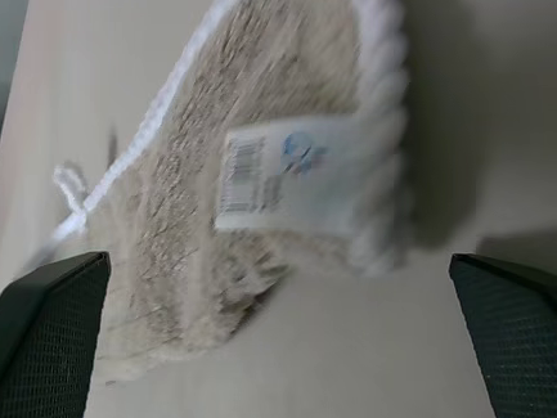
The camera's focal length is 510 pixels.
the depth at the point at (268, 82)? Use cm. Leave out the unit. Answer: 12.0
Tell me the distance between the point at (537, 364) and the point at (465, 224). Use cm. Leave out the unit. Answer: 3.1
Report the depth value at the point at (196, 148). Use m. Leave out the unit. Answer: 0.149
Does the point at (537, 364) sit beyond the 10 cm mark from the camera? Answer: no
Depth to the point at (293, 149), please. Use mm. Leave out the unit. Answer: 116
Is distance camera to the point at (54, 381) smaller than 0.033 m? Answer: no
